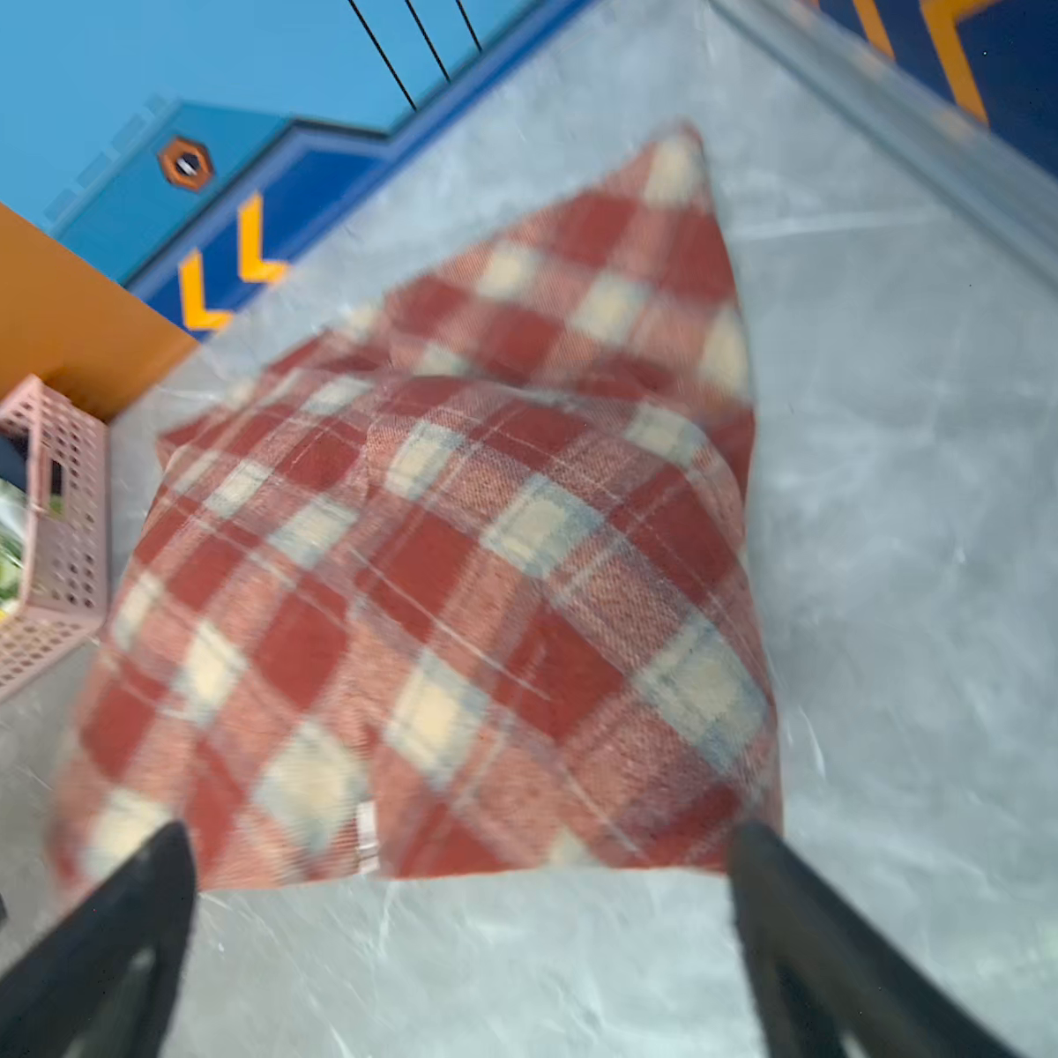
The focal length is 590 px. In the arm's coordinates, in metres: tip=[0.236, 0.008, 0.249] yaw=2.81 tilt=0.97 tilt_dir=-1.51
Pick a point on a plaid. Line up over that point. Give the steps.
Plaid: at (435, 637)
Going straight down, the gripper lands at: (662, 808)
Offset right in the image ≈ -0.083 m
Offset up in the image ≈ 0.066 m
Image right, in the arm's axes = (cos(yaw), sin(yaw)) = (cos(2.81), sin(2.81)) = (-0.946, 0.326)
Image up, in the arm's axes = (-sin(yaw), cos(yaw)) = (-0.326, -0.946)
Move = offset right · image right + offset up · image up = -0.083 · (-0.946, 0.326) + 0.066 · (-0.326, -0.946) = (0.057, -0.089) m
New position = tip + move = (0.236, 0.008) + (0.057, -0.089) = (0.293, -0.081) m
Distance to move = √(0.057² + (-0.089)²) = 0.106 m
Lined up before the move (within 0.02 m)? 0.106 ≥ 0.02, so no
